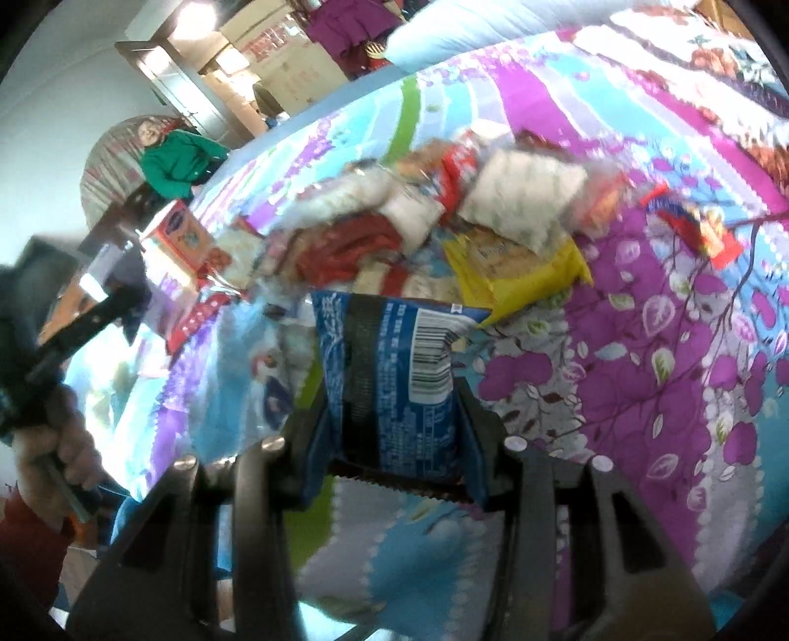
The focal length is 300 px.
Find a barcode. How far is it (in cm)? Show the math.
Pixel: (437, 330)
Opposite edges: (429, 404), (446, 314)
Size in pixels = sqrt((446 - 429)^2 + (404 - 314)^2) = 92 px
Actual size ≈ 3.0 cm
Depth = focal length * actual size / size in pixels = 300 * 3.0 / 92 = 9.8 cm
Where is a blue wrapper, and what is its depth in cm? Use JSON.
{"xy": [393, 414], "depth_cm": 9.6}
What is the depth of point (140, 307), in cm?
16.6
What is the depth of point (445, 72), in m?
0.516
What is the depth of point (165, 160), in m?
1.300
